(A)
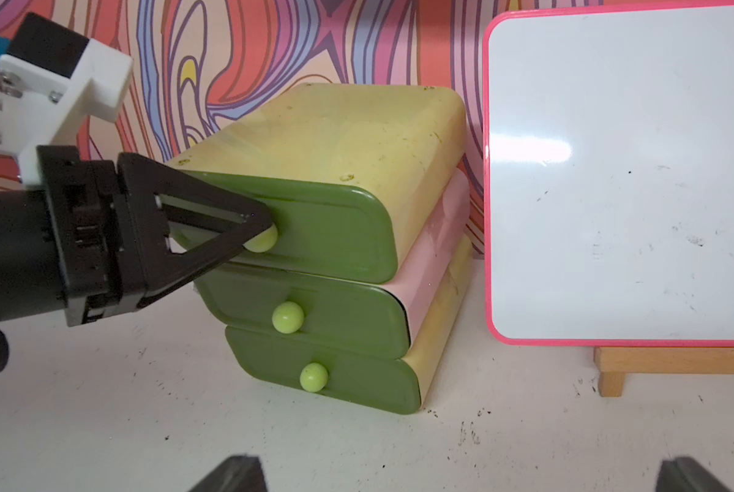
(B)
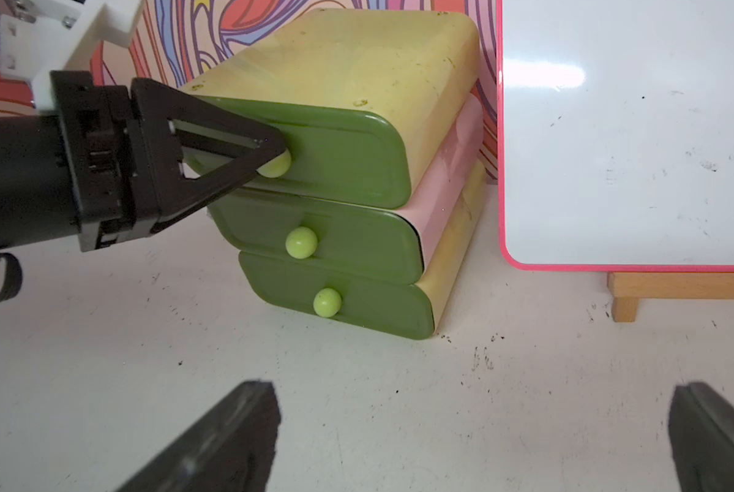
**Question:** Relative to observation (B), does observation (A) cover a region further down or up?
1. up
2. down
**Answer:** 1. up

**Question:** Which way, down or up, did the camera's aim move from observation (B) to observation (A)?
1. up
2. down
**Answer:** 1. up

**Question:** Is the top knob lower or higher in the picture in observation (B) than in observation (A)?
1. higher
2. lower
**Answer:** 1. higher

